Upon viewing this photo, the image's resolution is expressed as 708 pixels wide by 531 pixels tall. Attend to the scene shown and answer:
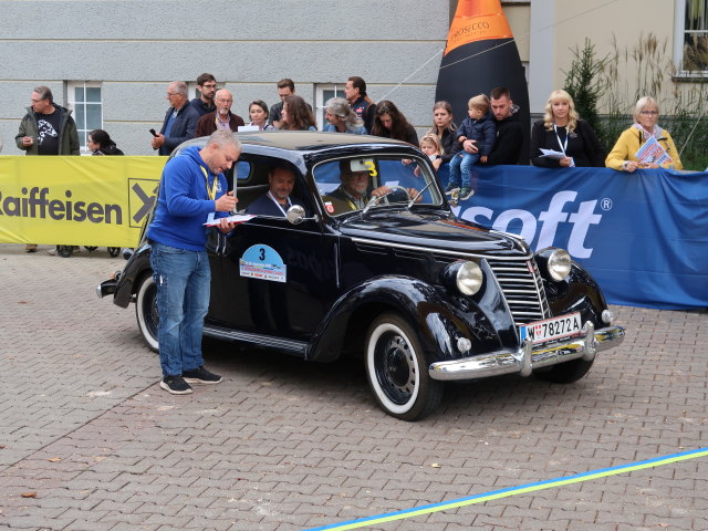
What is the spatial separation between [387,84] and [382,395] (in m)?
10.5

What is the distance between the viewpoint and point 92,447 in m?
6.58

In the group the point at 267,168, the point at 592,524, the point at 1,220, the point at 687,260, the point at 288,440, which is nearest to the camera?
the point at 592,524

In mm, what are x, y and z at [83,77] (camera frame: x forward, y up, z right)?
(18469, 3062, -4417)

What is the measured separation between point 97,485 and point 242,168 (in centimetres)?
298

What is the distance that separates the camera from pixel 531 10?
645 inches

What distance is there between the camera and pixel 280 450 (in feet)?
21.4

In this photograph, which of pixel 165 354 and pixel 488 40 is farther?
pixel 488 40

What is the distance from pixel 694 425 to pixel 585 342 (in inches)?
33.5

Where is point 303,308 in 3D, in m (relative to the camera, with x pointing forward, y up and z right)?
(7.78, -0.29, -0.35)

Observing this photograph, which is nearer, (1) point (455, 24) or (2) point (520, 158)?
(2) point (520, 158)

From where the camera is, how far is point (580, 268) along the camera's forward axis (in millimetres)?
7969

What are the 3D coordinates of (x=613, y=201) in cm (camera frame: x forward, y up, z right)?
(1069, 60, 245)

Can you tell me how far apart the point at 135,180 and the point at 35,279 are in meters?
1.91

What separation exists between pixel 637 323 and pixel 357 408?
3.59 metres

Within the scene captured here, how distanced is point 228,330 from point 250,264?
58cm

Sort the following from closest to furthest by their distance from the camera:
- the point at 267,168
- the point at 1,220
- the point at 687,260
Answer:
the point at 267,168, the point at 687,260, the point at 1,220

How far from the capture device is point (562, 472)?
610 centimetres

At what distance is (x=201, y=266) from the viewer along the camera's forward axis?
309 inches

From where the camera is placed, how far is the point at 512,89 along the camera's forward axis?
1509 cm

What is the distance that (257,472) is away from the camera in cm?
611

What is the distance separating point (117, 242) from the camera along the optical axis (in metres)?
13.9

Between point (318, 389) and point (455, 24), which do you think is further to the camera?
point (455, 24)
